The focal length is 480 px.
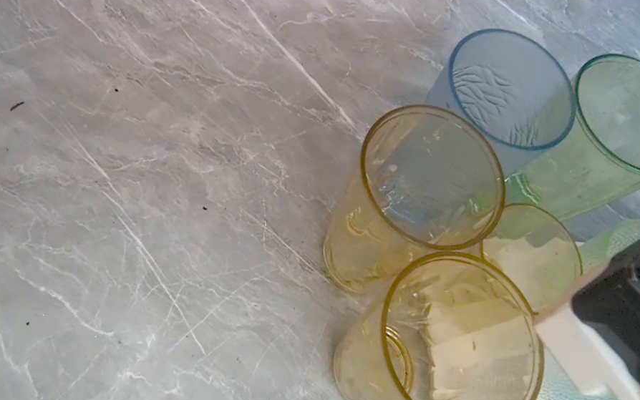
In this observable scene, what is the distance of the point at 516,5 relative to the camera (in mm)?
553

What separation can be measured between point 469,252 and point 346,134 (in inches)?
7.29

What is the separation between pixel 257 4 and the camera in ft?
1.549

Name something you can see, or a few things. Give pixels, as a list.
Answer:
- green glass (633, 117)
- pale blue glass (507, 86)

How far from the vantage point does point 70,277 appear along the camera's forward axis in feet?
1.103

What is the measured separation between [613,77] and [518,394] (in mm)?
220

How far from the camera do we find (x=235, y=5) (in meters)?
0.466

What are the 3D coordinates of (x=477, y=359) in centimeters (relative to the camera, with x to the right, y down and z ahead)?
(9.1, 8.9, 29.1)

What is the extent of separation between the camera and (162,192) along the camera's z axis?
37.7 cm

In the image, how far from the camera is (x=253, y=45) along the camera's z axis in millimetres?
453

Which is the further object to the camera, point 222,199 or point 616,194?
point 222,199

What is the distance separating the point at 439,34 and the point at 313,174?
0.688 ft

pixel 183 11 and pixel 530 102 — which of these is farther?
pixel 183 11

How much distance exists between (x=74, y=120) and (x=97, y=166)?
44 millimetres

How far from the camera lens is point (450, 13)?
52.6 centimetres

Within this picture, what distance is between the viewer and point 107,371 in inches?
12.55

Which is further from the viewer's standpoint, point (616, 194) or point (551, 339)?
point (616, 194)

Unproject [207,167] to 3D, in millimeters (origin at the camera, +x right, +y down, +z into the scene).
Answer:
(-95, -25, 395)
